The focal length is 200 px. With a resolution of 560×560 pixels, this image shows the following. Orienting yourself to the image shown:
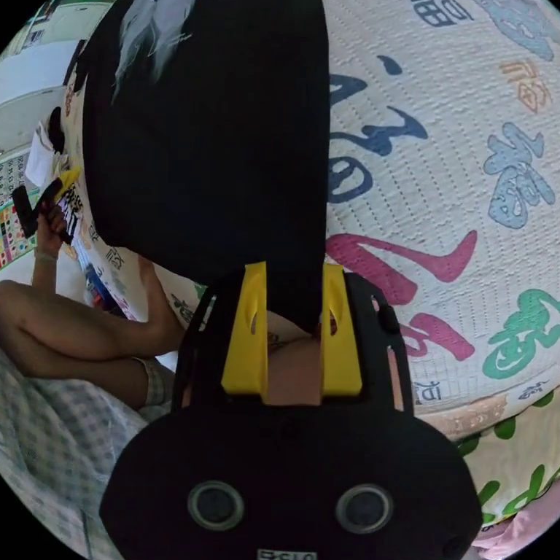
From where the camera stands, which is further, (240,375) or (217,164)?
(217,164)

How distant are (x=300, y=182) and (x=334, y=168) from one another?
0.029 metres

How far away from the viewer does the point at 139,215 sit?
258 millimetres

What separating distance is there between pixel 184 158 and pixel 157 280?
0.858 ft

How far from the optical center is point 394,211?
13.0cm

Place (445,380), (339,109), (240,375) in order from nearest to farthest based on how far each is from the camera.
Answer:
1. (240,375)
2. (339,109)
3. (445,380)

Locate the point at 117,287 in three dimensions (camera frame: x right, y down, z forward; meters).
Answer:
(-0.480, 0.027, 0.504)

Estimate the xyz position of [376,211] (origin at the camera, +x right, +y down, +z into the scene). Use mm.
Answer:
(71, -51, 136)

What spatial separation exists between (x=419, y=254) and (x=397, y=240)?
0.022 m

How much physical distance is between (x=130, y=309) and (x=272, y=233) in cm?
60.0

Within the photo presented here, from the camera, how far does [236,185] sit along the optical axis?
0.567ft

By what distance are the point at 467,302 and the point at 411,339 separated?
6.6cm

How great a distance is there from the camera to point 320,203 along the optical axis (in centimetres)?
15.1

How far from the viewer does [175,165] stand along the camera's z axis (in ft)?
0.623

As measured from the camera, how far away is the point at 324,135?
0.407ft

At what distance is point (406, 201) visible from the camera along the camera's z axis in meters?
0.123

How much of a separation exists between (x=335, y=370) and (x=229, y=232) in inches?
6.85

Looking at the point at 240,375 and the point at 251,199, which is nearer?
the point at 240,375

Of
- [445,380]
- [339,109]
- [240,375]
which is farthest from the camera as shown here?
[445,380]

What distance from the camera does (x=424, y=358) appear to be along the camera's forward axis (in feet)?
0.597

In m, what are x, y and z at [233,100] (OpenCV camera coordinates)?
(-0.043, -0.150, 0.133)

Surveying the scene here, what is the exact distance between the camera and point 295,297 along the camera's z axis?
0.210 meters

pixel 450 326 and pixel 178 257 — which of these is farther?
pixel 178 257
